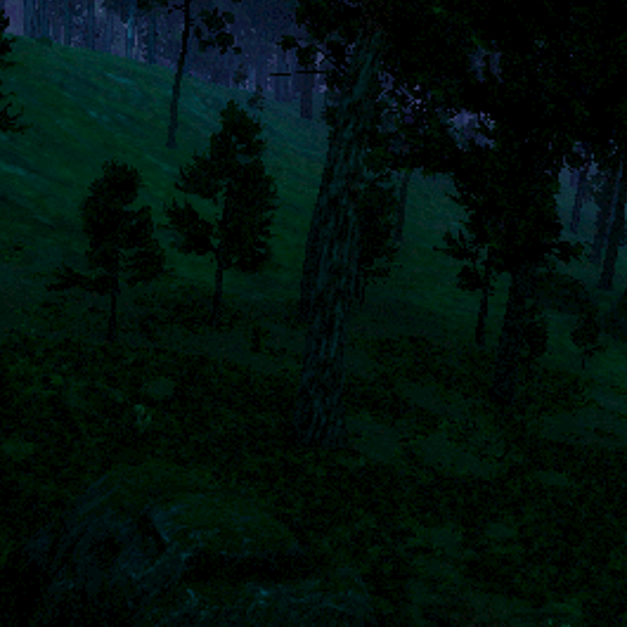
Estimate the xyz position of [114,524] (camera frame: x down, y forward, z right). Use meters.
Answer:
(2.39, 9.73, -2.16)

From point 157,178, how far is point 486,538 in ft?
160

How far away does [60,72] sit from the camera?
7515cm

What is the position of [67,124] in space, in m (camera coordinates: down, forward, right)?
(-14.66, 62.38, -17.97)

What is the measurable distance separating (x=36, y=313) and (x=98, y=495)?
2043cm

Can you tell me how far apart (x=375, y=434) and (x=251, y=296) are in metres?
20.7

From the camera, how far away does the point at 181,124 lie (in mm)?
75747

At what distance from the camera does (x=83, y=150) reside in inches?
2276

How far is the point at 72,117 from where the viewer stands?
65297mm

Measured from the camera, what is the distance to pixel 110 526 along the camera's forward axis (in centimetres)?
977

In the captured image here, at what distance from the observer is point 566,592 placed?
43.6 feet

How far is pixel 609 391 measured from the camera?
3507 cm

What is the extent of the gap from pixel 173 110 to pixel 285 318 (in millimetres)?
36370

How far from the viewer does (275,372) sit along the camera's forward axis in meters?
28.2

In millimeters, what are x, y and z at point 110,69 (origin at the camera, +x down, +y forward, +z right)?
(-24796, 81079, -19645)

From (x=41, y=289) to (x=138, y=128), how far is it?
41.1m

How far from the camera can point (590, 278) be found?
64.2 m

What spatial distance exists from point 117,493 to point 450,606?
18.5 feet
